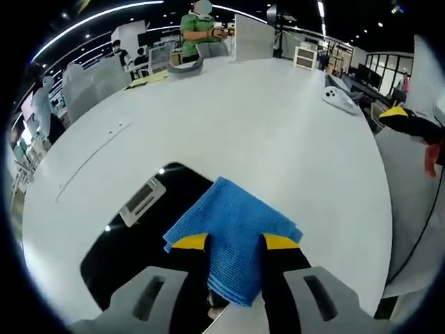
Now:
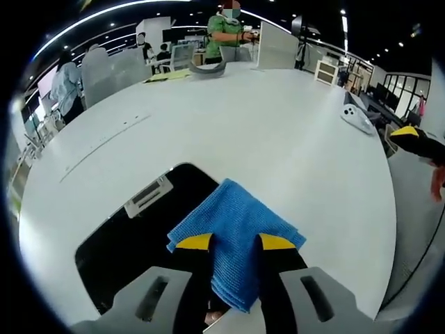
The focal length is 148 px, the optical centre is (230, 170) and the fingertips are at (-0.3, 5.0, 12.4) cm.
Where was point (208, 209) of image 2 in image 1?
[202, 209]
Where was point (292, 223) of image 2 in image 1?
[289, 217]
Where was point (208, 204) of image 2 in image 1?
[202, 204]
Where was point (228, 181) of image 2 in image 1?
[221, 179]
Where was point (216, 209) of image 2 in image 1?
[210, 208]
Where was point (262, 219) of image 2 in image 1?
[260, 216]
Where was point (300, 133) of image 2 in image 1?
[282, 121]
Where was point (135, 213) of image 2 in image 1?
[133, 221]
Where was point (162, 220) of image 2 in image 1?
[159, 225]
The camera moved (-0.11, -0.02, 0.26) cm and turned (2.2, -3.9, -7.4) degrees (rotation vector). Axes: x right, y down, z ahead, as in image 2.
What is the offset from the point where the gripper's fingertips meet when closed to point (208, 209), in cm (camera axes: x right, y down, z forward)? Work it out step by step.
In image 1: (202, 209)
Lens distortion: small
With the camera's turn undone = (202, 209) rotated by (-2.2, 3.9, 7.4) degrees = (207, 211)
Parallax in y = 211 − 209 = 2 px, too small to triangulate
Depth ≈ 12.7 cm
Right of the camera ≈ -2.0 cm
Down from the camera ≈ 3.5 cm
From the fingertips = (right, down, depth) − fingertips = (-2.0, 3.5, 12.7) − (-0.3, 5.0, 12.4) = (-1.7, -1.5, 0.3) cm
Would the fingertips close on that exact spot? maybe
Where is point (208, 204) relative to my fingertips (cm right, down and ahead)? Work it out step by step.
In image 1: (202, 204)
Lens distortion: small
With the camera's turn undone = (202, 204) rotated by (-2.2, 3.9, 7.4) degrees = (208, 206)
Parallax in y = 206 − 204 = 2 px, too small to triangulate
Depth ≈ 13.1 cm
Right of the camera = (x − centre x) × depth ÷ focal length = (208 − 230) × 13.1 ÷ 148 = -1.9 cm
Down from the camera = (y − centre y) × depth ÷ focal length = (204 − 170) × 13.1 ÷ 148 = 3.0 cm
From the fingertips = (right, down, depth) − fingertips = (-1.9, 3.0, 13.1) − (-0.3, 5.0, 12.4) = (-1.6, -2.0, 0.7) cm
Would the fingertips close on that exact spot? no
